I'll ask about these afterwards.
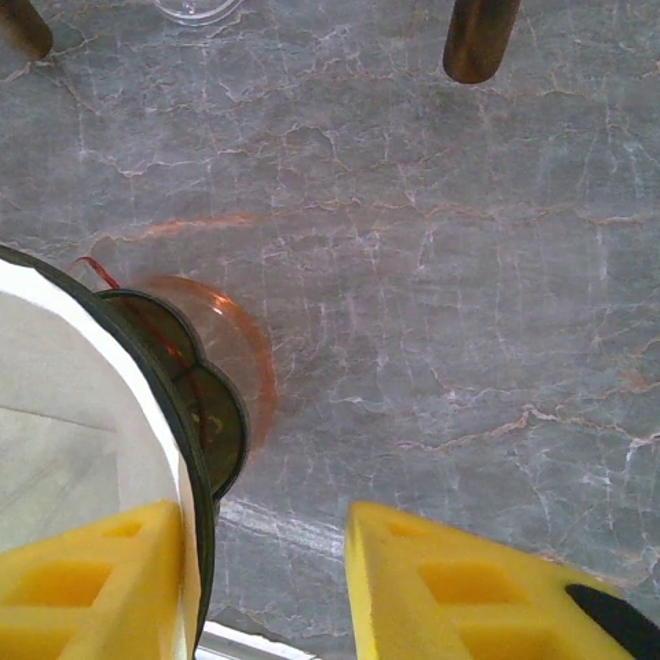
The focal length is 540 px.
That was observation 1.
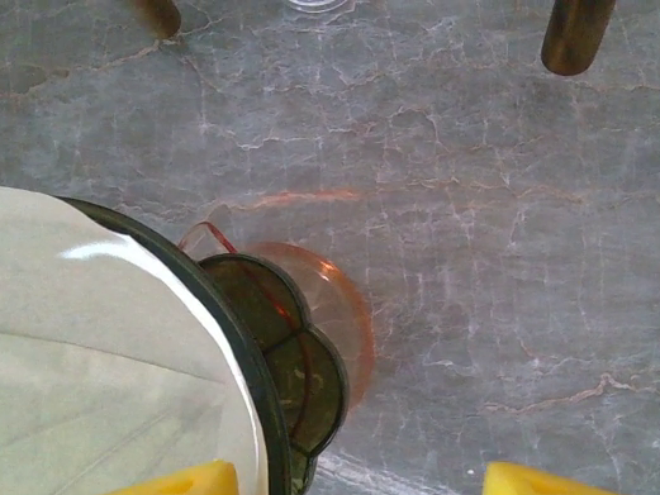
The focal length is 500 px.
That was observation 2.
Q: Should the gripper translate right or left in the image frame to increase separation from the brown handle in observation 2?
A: Left.
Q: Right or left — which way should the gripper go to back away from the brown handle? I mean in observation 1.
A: Left.
